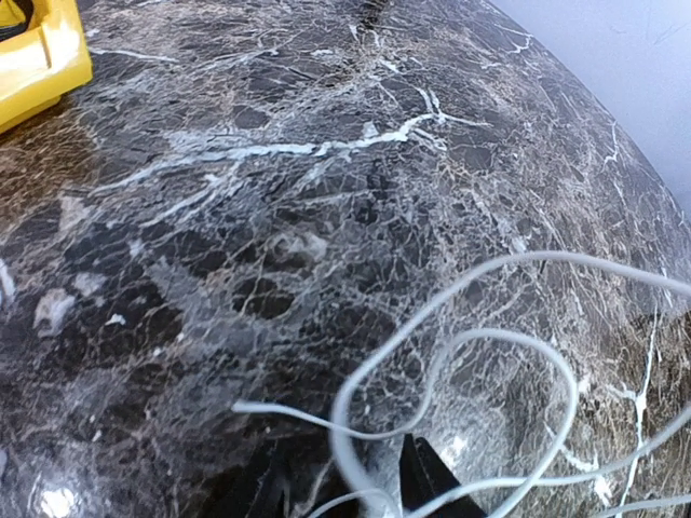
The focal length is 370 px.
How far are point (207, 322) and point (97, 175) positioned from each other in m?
0.071

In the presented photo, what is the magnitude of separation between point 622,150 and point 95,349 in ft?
1.670

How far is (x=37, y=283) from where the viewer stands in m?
0.093

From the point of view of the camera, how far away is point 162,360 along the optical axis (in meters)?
0.099

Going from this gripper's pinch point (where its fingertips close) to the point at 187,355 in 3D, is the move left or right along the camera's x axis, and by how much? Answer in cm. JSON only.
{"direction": "left", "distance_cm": 4.7}

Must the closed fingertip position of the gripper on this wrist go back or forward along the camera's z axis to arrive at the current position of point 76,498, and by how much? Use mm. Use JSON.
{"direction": "back", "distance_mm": 22}

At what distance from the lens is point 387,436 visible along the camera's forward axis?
11.1 cm

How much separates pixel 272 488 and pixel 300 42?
0.725 feet

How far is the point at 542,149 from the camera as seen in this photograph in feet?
0.786

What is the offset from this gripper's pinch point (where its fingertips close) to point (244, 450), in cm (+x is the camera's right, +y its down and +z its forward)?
(-2.9, 0.1, 0.3)

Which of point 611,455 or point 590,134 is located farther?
point 590,134

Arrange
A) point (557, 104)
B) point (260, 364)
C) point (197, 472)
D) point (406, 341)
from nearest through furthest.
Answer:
point (197, 472), point (260, 364), point (406, 341), point (557, 104)

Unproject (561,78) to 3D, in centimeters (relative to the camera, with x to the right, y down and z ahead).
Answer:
(28.5, -23.0, 36.9)

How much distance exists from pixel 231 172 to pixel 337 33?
0.478 ft

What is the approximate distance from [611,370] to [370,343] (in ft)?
0.497

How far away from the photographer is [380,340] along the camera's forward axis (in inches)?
4.96

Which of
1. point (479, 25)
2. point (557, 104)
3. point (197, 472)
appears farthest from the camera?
point (479, 25)

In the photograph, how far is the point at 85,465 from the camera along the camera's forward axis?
0.250 feet

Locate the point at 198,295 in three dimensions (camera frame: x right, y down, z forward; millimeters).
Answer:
(-44, 11, 111)

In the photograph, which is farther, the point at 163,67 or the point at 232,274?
the point at 163,67

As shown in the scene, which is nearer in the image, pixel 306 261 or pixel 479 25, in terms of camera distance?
pixel 306 261

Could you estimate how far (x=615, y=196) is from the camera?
263 mm

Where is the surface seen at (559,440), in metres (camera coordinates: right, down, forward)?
(0.099, 0.080, 0.131)

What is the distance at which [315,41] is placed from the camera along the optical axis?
0.661ft

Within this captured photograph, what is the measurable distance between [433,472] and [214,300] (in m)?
0.081

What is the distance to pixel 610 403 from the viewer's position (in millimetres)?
152

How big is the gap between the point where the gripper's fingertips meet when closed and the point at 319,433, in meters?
0.015
